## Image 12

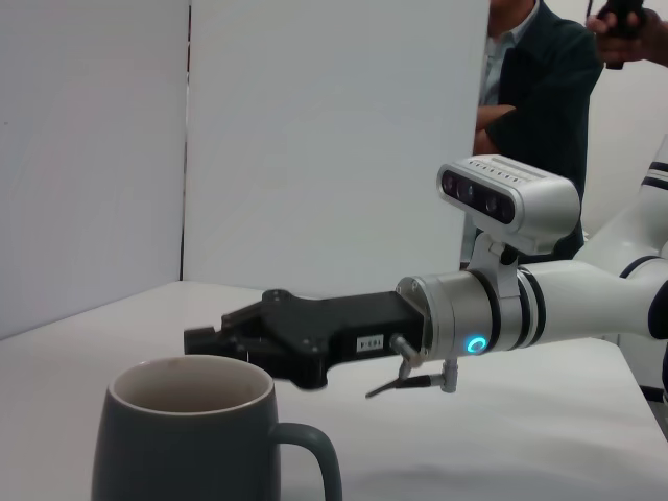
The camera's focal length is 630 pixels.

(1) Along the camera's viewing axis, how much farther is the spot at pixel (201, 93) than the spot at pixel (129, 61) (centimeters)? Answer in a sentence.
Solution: The difference in camera distance, the spot at pixel (201, 93) minus the spot at pixel (129, 61), is 12.8 cm.
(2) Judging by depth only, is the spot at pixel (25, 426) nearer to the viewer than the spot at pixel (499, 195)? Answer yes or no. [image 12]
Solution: No
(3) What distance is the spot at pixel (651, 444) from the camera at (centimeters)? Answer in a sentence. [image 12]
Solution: Measured from the camera, the spot at pixel (651, 444) is 49.4 cm away.
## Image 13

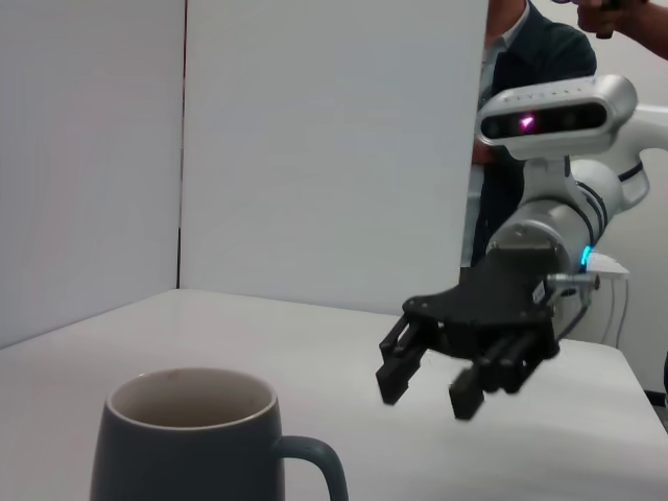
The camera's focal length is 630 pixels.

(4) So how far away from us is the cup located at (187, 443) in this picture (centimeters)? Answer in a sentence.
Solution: From the viewpoint of this photo, the cup located at (187, 443) is 27.5 cm away.
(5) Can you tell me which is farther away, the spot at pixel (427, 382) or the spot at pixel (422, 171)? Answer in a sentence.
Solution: Of the spot at pixel (427, 382) and the spot at pixel (422, 171), the one with the larger depth is the spot at pixel (422, 171).
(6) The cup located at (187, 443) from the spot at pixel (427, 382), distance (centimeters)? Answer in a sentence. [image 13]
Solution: The distance separating the cup located at (187, 443) and the spot at pixel (427, 382) is roughly 36.4 cm.
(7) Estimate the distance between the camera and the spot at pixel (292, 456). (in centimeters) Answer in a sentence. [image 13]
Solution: The distance from the camera to the spot at pixel (292, 456) is 29.7 cm.
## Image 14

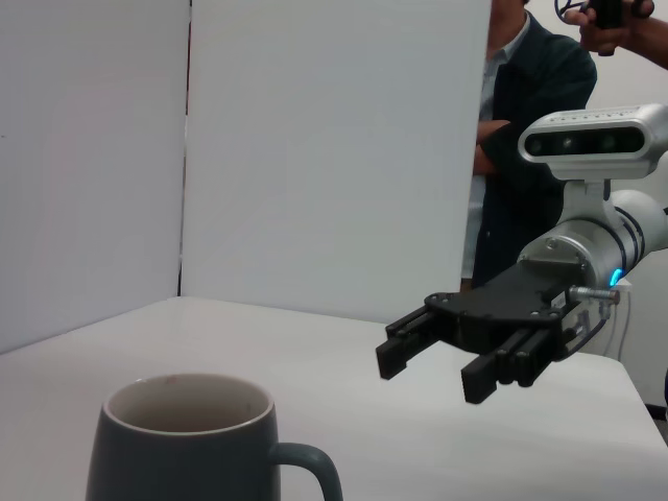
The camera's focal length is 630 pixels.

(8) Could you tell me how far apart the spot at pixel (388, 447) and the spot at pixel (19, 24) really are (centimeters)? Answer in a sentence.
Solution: The 3D distance between the spot at pixel (388, 447) and the spot at pixel (19, 24) comes to 49.9 cm.
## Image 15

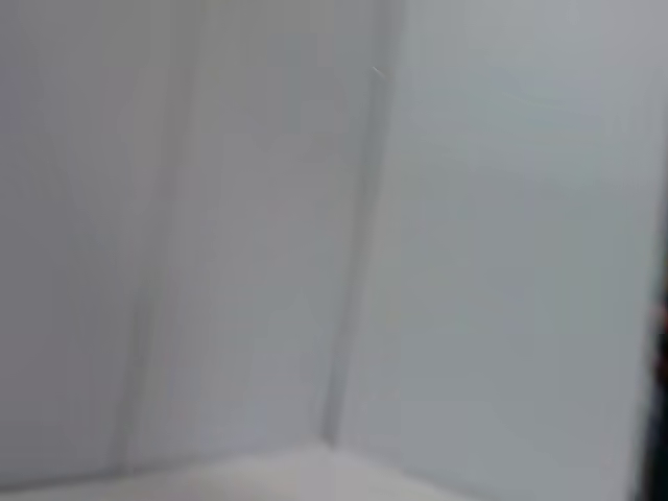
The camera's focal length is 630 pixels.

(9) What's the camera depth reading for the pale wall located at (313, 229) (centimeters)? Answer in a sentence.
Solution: Relative to the camera, the pale wall located at (313, 229) sits at a depth of 88.8 cm.
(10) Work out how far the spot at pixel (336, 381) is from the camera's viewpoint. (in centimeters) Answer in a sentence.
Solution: The distance from the camera to the spot at pixel (336, 381) is 93.4 cm.
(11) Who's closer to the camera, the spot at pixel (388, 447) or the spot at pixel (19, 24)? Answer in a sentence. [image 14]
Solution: Looking at the spot at pixel (388, 447) and the spot at pixel (19, 24), the camera sits closer to the spot at pixel (388, 447).
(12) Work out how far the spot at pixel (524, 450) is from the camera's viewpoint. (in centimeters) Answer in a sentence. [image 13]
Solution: Measured from the camera, the spot at pixel (524, 450) is 47.2 cm away.
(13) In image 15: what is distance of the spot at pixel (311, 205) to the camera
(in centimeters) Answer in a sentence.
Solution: The camera is separated from the spot at pixel (311, 205) by 87.9 cm.
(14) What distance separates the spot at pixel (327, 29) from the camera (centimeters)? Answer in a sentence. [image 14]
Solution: The photo places the spot at pixel (327, 29) at a depth of 81.2 cm.
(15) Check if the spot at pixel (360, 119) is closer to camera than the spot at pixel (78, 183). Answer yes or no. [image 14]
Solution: No
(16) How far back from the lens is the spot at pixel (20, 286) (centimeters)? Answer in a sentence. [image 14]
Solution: The distance from the camera to the spot at pixel (20, 286) is 63.9 cm.
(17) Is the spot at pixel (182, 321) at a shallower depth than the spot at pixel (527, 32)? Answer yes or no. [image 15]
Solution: Yes
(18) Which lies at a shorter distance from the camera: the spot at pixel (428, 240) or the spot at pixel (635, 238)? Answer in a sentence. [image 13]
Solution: Comparing the spot at pixel (428, 240) with the spot at pixel (635, 238), the nearer to the camera is the spot at pixel (428, 240).
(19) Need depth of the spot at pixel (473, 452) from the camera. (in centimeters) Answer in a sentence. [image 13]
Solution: Measured from the camera, the spot at pixel (473, 452) is 46.3 cm away.
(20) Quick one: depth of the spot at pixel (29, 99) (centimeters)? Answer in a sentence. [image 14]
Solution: The depth at the spot at pixel (29, 99) is 61.6 cm.
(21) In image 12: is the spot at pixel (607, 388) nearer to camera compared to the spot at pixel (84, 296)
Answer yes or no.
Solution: Yes
